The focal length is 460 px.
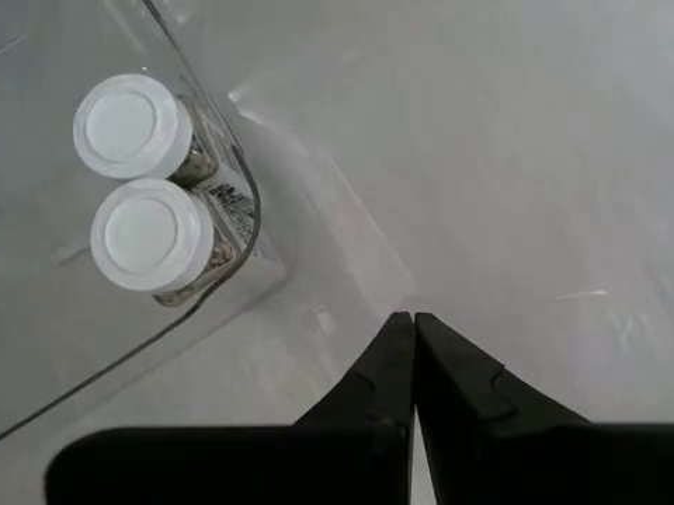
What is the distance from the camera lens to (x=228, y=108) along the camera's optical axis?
1.004 feet

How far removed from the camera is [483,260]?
263 millimetres

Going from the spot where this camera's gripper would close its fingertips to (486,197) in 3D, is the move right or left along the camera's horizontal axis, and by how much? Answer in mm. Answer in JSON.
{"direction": "right", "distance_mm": 72}

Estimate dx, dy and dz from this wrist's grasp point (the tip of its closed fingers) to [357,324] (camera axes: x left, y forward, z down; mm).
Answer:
(6, 163, 24)

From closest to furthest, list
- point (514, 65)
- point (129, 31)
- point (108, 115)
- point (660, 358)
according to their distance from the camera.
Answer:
point (108, 115), point (660, 358), point (514, 65), point (129, 31)

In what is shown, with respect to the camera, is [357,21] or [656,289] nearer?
[656,289]

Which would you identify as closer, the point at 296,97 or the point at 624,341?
the point at 624,341

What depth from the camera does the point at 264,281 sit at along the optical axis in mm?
285

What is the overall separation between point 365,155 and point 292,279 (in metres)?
0.090

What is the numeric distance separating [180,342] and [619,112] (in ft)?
0.996

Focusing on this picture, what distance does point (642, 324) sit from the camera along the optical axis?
0.243 metres

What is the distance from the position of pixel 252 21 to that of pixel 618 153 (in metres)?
0.251

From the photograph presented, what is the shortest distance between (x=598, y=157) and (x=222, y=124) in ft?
0.779

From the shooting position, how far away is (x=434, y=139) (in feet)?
0.915

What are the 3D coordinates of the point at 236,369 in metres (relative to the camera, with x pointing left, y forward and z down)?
(0.060, 0.280, 0.071)

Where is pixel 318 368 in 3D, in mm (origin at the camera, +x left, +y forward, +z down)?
(11, 271, 69)

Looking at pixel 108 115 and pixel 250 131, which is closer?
pixel 108 115

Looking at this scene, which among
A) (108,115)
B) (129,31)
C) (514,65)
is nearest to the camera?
(108,115)

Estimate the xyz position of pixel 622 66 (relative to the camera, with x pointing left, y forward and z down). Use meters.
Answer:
(-0.175, 0.265, -0.114)

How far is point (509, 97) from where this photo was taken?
10.81 inches

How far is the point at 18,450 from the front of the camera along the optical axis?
29.6 centimetres

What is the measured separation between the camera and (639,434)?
0.106 ft

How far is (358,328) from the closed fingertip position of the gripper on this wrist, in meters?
0.165

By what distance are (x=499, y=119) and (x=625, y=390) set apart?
0.173 meters

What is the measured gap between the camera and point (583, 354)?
9.70 inches

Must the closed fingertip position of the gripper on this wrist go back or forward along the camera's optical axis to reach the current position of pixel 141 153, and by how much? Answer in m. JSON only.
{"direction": "forward", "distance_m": 0.072}

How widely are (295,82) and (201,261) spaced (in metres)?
0.172
